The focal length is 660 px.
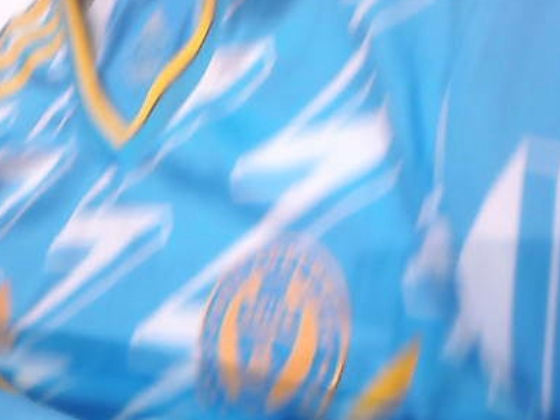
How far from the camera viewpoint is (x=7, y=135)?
1.353ft

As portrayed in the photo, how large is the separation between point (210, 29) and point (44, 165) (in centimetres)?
13.8

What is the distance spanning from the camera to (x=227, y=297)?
0.889 ft

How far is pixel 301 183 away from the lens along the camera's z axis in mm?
262

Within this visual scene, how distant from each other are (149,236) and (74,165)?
0.084 m

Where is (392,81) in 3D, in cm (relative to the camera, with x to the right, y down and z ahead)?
(4.1, -4.6, 24.1)

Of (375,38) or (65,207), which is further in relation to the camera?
(65,207)

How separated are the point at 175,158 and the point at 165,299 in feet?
0.219

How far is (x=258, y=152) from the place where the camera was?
27.9cm

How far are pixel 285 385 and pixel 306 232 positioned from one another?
59mm

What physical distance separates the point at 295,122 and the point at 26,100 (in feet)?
0.708

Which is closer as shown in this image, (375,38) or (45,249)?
(375,38)

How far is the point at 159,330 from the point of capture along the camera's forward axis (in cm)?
29.1

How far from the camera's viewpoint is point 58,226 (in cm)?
36.0

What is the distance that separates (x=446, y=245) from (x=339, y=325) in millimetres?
51

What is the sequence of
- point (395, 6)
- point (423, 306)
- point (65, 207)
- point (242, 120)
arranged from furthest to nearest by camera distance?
point (65, 207), point (242, 120), point (395, 6), point (423, 306)

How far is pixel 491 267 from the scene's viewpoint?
0.192 m

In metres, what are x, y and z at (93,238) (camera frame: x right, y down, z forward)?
(-0.096, 0.015, 0.337)

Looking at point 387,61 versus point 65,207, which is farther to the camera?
point 65,207

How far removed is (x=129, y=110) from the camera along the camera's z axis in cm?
34.5

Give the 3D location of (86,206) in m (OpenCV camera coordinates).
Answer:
(-0.103, -0.002, 0.349)

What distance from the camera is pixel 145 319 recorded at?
29.8 cm

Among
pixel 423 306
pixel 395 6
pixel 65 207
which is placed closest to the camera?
pixel 423 306
